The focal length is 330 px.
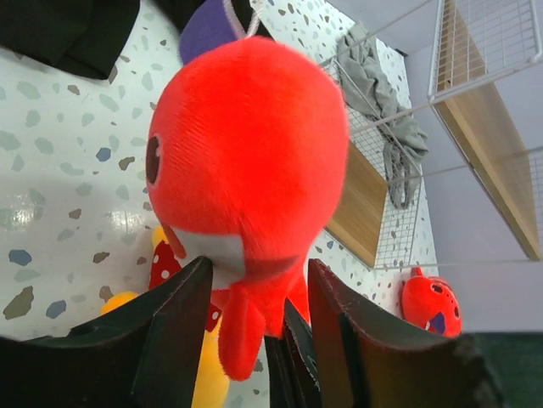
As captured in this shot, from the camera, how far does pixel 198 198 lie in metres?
0.131

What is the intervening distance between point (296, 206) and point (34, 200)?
0.257 meters

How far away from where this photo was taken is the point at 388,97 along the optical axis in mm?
681

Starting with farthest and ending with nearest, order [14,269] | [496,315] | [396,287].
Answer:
[496,315], [396,287], [14,269]

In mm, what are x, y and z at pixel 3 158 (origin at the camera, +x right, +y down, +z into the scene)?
(-223, -39, 267)

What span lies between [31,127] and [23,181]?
0.048 m

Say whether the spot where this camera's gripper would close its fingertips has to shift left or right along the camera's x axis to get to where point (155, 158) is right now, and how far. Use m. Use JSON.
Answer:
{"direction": "left", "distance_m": 0.043}

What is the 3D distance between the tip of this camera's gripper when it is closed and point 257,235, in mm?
21

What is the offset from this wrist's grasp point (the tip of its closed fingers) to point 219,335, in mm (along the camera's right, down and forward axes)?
(-19, 36, 6)

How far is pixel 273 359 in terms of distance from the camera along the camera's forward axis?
17.9 cm

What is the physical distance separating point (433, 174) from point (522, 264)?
0.291 meters

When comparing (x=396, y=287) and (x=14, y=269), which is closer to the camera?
(x=14, y=269)

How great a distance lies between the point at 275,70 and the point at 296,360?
140 mm

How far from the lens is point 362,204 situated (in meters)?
0.605

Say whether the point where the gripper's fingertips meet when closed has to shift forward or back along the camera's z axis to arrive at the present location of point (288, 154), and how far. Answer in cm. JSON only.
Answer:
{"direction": "back", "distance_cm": 2.0}

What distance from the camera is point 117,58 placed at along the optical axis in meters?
0.338

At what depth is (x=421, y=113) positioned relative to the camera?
0.912 meters

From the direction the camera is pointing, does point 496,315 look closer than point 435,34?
No

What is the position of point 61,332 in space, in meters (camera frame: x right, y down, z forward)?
(-0.180, 0.105, 0.274)

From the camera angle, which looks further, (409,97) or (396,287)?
(409,97)

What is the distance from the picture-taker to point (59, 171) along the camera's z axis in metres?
0.293

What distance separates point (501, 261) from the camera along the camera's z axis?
2.475 ft

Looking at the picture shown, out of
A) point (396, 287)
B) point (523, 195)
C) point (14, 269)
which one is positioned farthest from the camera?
point (396, 287)

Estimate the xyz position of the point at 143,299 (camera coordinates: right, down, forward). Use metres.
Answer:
(-0.037, 0.026, 0.091)

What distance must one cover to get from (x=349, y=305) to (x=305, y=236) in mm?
57

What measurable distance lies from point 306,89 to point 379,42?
2.636ft

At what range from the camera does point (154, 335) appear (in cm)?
7.3
